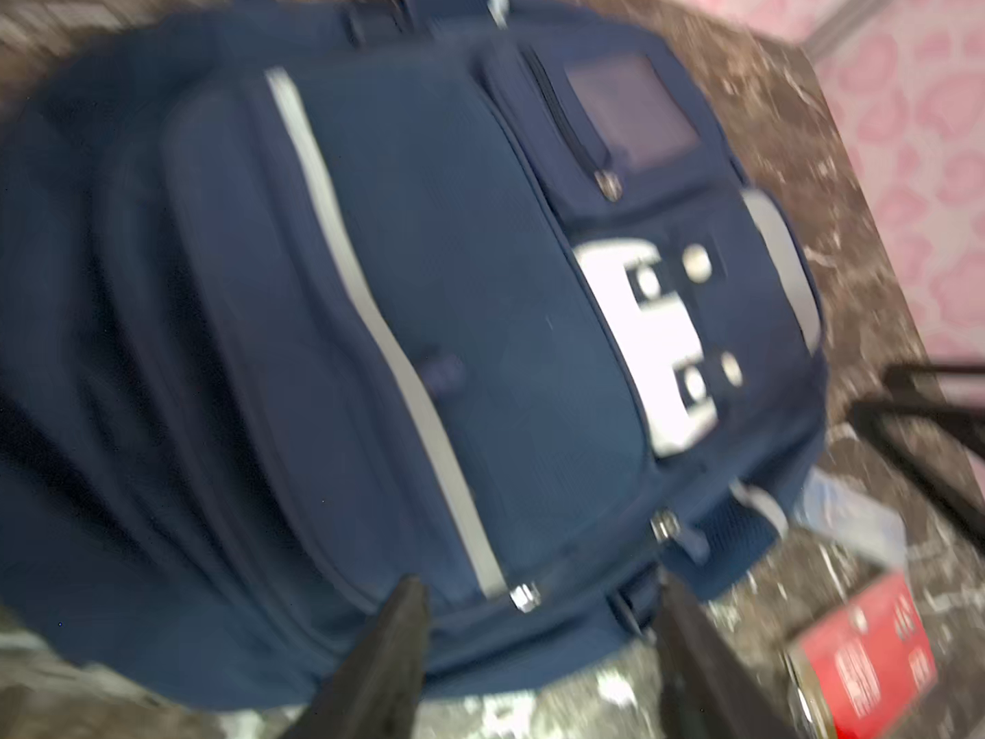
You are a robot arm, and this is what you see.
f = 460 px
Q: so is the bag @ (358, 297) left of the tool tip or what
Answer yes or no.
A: Yes
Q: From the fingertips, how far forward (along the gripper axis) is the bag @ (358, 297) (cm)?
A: 12.1 centimeters
